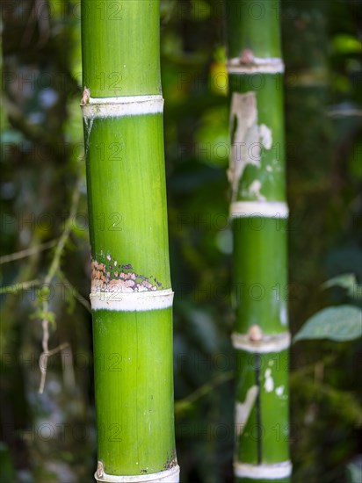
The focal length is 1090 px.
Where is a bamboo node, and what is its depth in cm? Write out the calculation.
Position in the image: (260, 342)
Opposite edges: (231, 340), (289, 342)
Size in pixels = sqrt((289 - 231)^2 + (342 - 340)^2) = 58 px
Real size: about 7.5 cm
Distance = focal length * real size / size in pixels = 1090 * 7.5 / 58 = 140.9 cm
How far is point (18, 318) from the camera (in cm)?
175.5
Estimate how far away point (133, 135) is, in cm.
115.4
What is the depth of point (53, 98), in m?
1.824
